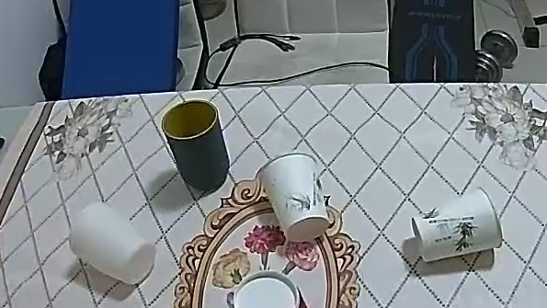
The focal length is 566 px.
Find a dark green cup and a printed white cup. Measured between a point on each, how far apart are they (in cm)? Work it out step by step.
Dark green cup: at (196, 142), depth ≈ 68.3 cm
Printed white cup: at (297, 194), depth ≈ 67.2 cm
Offset across the image ≈ 14.3 cm
Depth offset = 68.3 - 67.2 = 1.1 cm
Straight-line distance = √(offset across the image² + depth offset²) = √(14.3² + 1.1²) = 14.3 cm
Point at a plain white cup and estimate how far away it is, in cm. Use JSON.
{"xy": [110, 243], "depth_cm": 63.1}
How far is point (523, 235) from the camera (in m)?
0.690
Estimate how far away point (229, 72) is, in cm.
142.3
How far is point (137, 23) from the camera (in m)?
1.295
